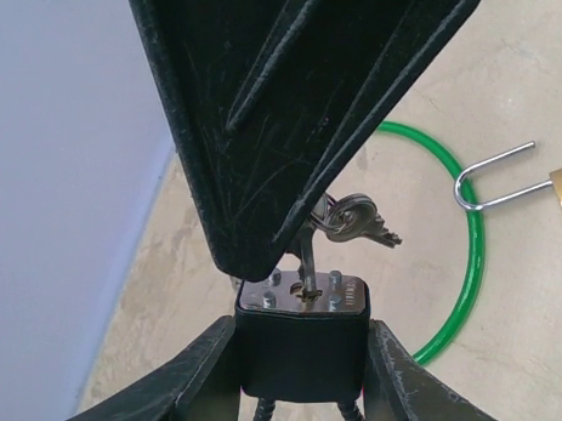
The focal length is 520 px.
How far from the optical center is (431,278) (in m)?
0.47

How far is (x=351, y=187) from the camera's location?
562 millimetres

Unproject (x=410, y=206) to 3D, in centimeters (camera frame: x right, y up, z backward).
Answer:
(12.9, 0.4, -50.8)

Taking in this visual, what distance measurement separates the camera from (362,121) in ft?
0.34

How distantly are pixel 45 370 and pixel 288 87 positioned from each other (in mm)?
773

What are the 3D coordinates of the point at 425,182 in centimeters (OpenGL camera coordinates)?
(14.3, 2.7, -50.7)

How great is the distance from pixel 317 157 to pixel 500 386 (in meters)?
0.38

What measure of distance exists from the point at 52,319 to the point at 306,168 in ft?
2.40

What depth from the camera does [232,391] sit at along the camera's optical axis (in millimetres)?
119

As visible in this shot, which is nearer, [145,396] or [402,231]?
[145,396]

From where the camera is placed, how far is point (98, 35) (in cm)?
72.0

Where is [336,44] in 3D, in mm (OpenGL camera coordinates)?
(10, 30, -97)

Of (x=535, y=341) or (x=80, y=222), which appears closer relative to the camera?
(x=535, y=341)

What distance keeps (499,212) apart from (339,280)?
364 mm

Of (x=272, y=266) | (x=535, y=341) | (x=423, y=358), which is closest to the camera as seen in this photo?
(x=272, y=266)

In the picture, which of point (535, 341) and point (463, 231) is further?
point (463, 231)

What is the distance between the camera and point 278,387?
0.442ft

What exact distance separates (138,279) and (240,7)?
2.294 feet

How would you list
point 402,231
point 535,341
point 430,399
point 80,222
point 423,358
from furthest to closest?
point 80,222, point 402,231, point 423,358, point 535,341, point 430,399

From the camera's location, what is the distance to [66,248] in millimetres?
742

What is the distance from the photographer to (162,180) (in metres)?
0.79

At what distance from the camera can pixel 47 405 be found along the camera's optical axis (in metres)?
0.76

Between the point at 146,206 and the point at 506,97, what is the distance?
0.53 meters
